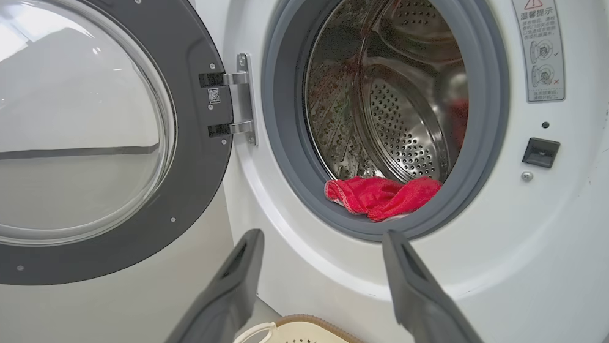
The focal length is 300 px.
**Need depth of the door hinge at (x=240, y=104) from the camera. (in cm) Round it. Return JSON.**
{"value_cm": 52}

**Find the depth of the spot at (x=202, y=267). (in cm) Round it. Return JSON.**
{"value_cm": 85}

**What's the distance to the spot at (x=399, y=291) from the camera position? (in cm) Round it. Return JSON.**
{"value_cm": 8}

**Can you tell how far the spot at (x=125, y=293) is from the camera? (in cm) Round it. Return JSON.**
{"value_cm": 75}

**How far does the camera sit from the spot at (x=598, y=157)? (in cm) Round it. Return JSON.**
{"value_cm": 21}

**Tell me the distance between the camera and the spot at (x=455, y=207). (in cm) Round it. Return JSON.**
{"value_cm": 31}

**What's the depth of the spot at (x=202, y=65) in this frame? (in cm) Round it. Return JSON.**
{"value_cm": 46}

